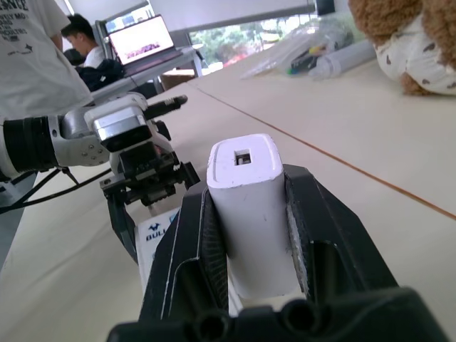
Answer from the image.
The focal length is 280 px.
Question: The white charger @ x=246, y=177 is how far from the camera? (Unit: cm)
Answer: 7.8 cm

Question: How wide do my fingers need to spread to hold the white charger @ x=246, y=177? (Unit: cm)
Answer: 1.9 cm

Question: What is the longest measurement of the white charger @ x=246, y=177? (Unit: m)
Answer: 0.055 m

